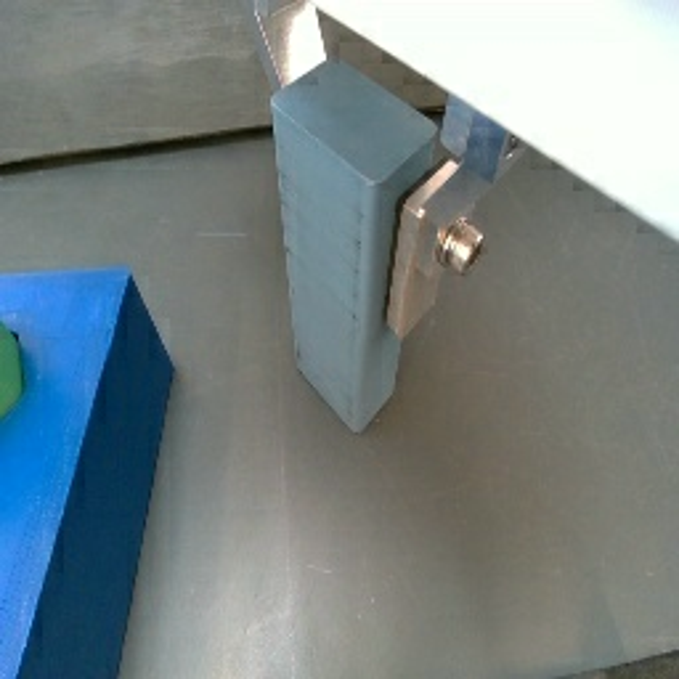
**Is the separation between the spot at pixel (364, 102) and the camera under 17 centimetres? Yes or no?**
Yes.

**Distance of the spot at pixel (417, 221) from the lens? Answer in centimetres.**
Around 11 centimetres.

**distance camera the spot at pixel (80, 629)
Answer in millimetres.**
Around 122 millimetres.

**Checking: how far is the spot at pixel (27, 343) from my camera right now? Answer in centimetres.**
Around 15 centimetres.

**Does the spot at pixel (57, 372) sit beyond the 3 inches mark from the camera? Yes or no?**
Yes.

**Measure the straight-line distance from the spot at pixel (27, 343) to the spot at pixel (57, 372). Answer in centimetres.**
Around 2 centimetres.

